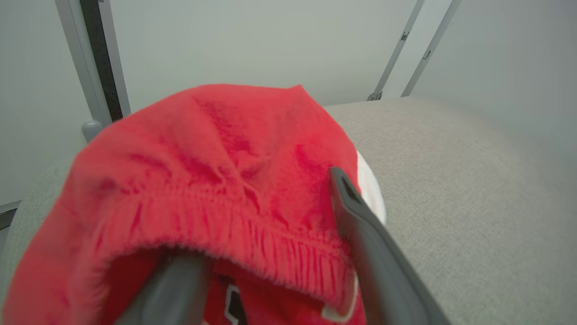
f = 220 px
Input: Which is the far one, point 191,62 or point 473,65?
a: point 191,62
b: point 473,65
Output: b
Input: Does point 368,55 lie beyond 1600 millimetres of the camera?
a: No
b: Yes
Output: a
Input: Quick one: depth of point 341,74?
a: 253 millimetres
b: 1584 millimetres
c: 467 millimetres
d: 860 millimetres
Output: d
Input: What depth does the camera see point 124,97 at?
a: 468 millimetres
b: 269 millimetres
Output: a
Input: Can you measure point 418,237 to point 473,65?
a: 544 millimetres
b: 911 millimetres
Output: b
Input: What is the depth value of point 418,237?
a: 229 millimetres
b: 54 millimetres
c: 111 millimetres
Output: a
